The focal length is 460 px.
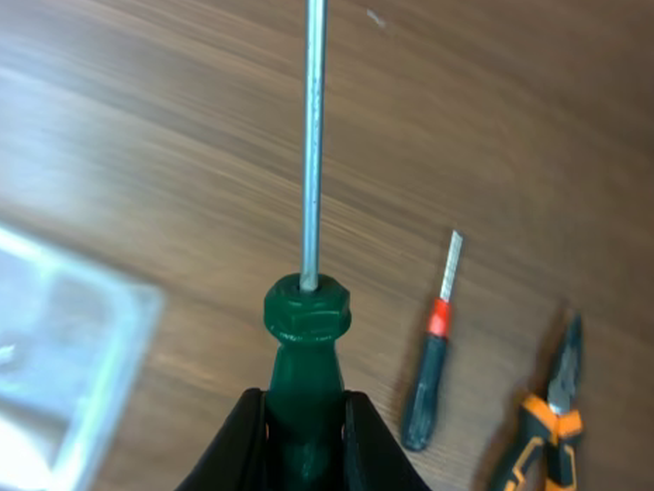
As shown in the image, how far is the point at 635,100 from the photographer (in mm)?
334

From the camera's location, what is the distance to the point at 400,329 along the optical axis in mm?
314

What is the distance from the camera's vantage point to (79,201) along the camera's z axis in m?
0.303

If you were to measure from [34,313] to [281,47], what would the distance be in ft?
0.818

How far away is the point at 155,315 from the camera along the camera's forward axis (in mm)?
303

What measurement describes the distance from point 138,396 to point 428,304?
206 mm

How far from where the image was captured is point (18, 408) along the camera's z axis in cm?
29.4

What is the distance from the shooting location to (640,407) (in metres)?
0.323

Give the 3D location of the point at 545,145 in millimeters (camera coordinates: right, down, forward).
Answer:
(154, -71, 328)

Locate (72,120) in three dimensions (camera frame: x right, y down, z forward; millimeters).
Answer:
(-176, -87, 306)

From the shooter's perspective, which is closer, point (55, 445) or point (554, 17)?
point (55, 445)

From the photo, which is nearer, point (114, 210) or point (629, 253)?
point (114, 210)

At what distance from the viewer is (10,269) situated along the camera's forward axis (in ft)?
0.977

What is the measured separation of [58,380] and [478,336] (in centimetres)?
28.7

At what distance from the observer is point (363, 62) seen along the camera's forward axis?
321 millimetres

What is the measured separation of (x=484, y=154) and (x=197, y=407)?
0.263 meters

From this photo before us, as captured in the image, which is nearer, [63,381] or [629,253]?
[63,381]

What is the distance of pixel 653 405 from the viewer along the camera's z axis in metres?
0.324

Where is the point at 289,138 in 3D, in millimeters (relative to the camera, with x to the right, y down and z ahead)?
(-27, -74, 315)

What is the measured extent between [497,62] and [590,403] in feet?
0.809

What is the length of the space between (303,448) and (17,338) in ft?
0.975
